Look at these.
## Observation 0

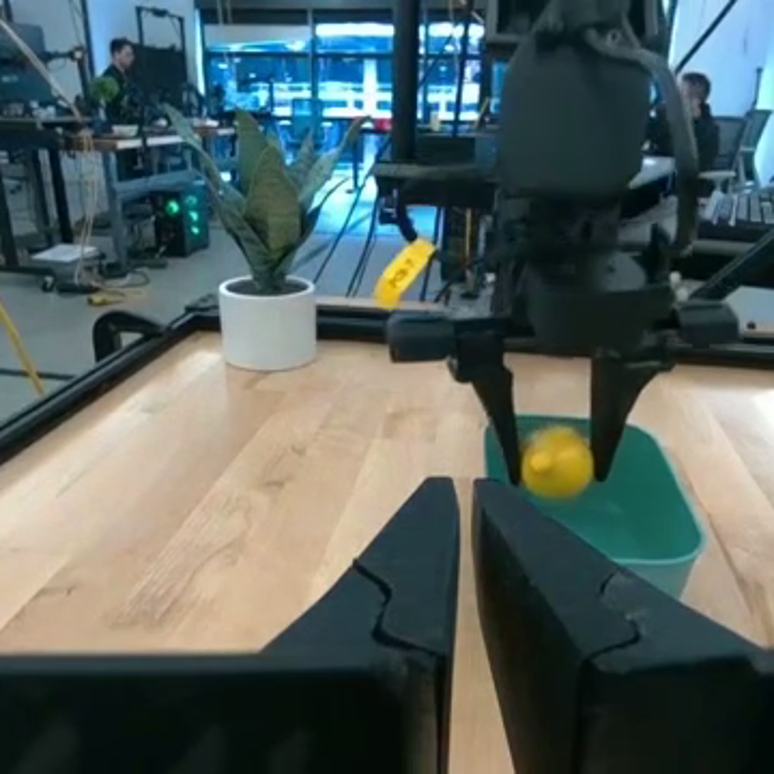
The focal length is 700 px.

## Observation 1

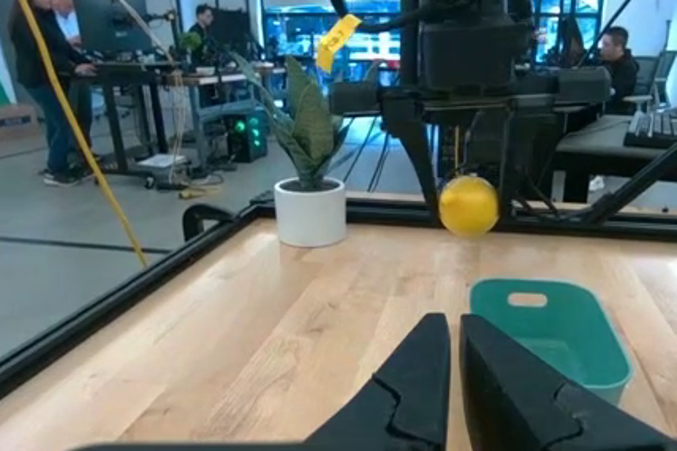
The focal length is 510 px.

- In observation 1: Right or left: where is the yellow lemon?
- Right.
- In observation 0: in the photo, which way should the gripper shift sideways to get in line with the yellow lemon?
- Right.
